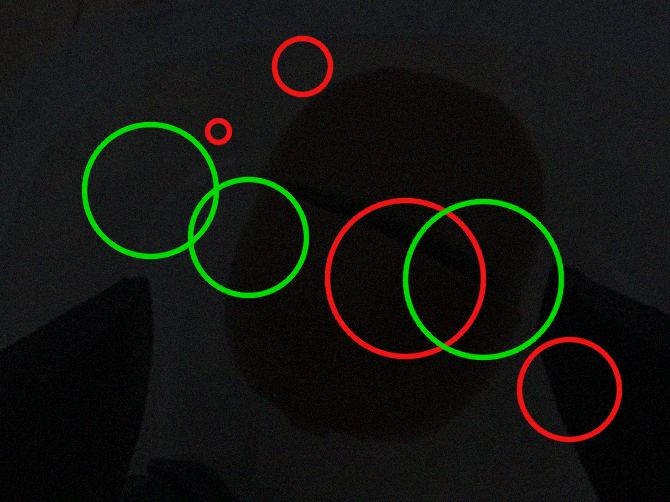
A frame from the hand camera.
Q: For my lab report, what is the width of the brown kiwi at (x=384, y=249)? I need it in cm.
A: 4.6 cm
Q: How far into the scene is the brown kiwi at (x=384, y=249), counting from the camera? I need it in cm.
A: 11.1 cm
